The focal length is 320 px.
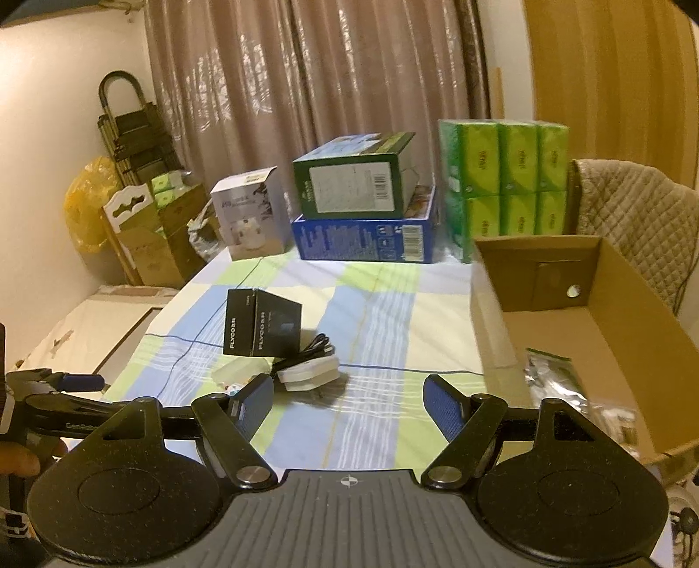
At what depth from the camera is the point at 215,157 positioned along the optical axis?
1.693 meters

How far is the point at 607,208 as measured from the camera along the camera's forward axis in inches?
21.04

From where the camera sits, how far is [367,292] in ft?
1.861

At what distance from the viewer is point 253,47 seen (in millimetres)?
1241

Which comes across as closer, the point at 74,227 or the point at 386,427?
the point at 386,427

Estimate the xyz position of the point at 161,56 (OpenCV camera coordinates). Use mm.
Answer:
(-1167, -1539, 1342)

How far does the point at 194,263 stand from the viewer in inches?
53.17

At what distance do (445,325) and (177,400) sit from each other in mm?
413

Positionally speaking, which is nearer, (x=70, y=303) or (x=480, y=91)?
(x=480, y=91)

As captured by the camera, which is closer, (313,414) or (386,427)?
(386,427)

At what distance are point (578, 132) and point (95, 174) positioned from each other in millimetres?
1930

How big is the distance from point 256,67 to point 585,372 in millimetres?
1803

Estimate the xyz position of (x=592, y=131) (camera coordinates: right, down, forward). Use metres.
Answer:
(0.534, -0.376, 0.492)

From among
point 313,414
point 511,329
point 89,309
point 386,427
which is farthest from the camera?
point 89,309

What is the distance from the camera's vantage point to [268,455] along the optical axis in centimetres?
33.8

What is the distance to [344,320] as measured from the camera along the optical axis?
20.34 inches

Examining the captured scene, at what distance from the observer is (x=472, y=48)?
101.4 centimetres

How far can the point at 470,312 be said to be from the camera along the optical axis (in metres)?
0.478

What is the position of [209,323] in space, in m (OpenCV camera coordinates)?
(-0.258, 0.037, 0.566)

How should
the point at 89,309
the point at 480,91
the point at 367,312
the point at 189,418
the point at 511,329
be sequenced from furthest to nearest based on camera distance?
the point at 89,309, the point at 480,91, the point at 367,312, the point at 511,329, the point at 189,418

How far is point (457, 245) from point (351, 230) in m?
0.205

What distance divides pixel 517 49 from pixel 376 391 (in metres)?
0.812

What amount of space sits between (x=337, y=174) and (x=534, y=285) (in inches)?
15.13
